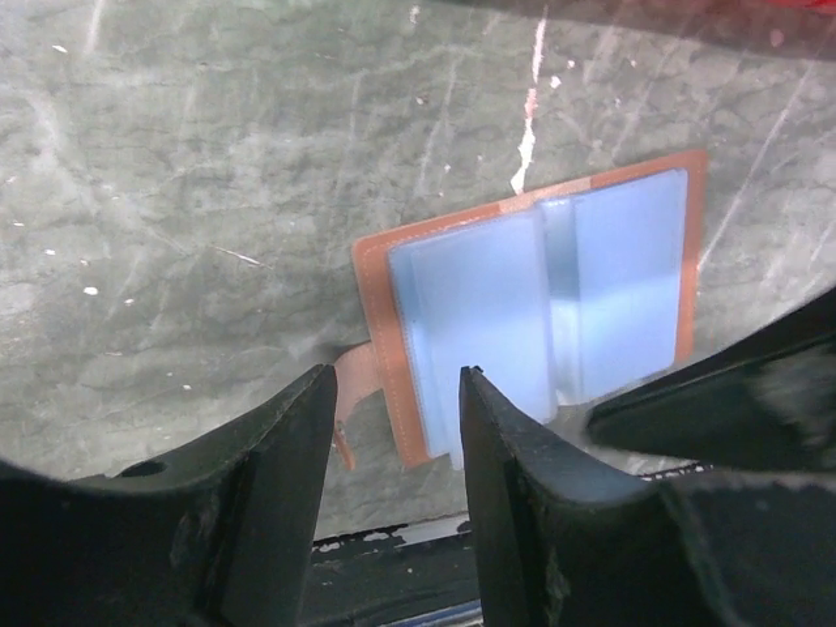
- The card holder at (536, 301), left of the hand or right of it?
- Right.
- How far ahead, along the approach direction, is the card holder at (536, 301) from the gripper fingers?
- 0.065 meters.
